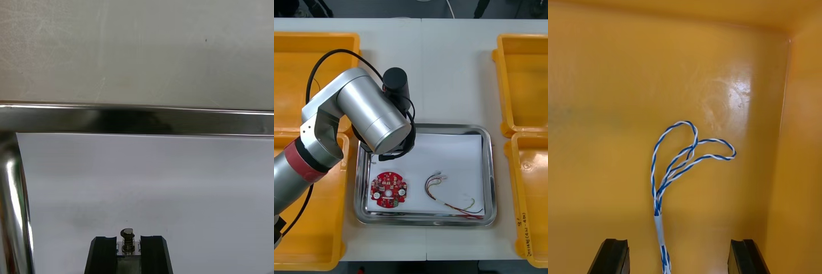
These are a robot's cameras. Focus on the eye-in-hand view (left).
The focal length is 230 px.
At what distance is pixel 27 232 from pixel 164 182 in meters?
0.089

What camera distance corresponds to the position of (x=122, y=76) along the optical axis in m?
0.115

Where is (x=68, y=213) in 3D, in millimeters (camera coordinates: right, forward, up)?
(-42, 135, -47)

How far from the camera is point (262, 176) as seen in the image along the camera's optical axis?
14.0cm

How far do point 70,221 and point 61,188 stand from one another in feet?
0.076

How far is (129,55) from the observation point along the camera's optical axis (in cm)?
11.3

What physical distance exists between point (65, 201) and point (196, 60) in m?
0.108

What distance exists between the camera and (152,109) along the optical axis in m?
0.092

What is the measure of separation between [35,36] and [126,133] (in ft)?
0.216

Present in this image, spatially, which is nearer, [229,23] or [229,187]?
[229,23]

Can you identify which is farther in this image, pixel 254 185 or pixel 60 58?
pixel 254 185

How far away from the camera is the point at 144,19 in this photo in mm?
108

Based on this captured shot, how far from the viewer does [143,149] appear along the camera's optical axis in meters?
0.127

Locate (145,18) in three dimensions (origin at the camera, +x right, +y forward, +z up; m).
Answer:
(0.004, 0.108, 0.058)

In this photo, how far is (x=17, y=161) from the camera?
11.8 centimetres

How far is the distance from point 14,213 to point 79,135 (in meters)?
0.060

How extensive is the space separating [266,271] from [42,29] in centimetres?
21.6

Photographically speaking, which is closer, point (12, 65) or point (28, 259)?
point (12, 65)

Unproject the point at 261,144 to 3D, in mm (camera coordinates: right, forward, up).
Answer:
(74, 133, -5)

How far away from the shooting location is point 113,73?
114 millimetres

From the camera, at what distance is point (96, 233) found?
14.1 cm
